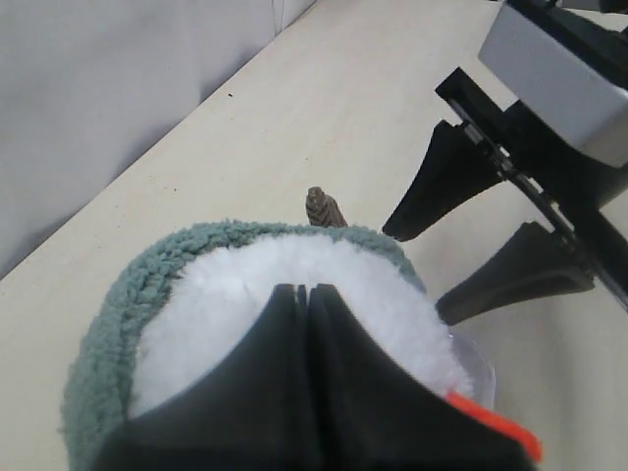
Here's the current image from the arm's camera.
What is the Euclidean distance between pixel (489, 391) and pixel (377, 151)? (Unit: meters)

Estimated: 0.269 m.

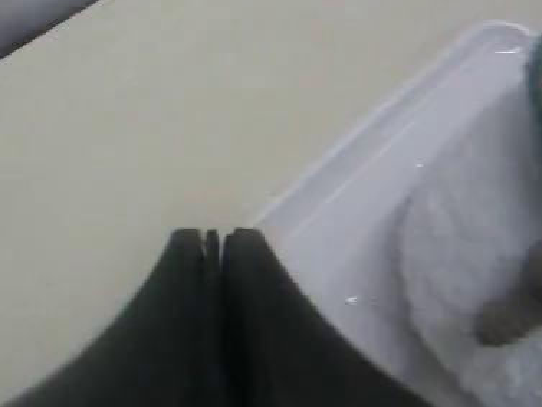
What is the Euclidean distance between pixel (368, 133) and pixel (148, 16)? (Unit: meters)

Estimated: 0.151 m.

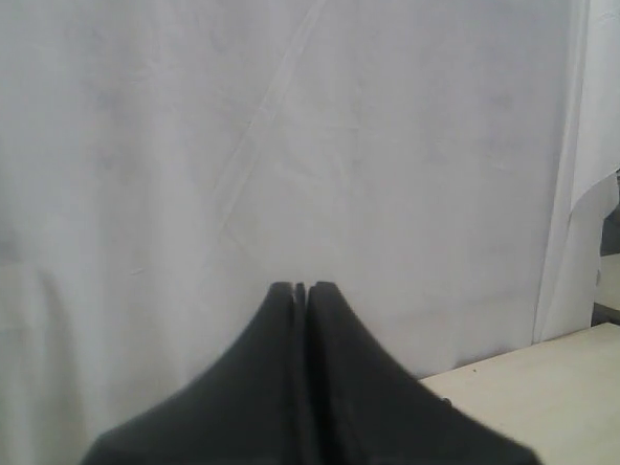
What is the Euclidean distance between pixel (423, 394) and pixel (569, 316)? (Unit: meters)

Estimated: 1.140 m.

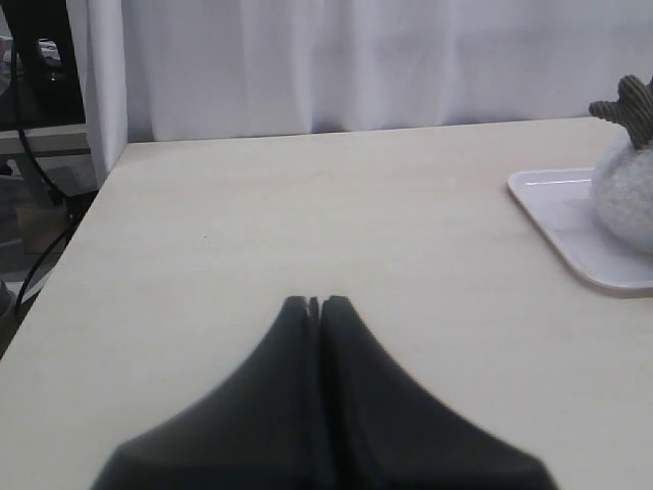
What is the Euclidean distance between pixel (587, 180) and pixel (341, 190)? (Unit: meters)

Estimated: 0.269 m.

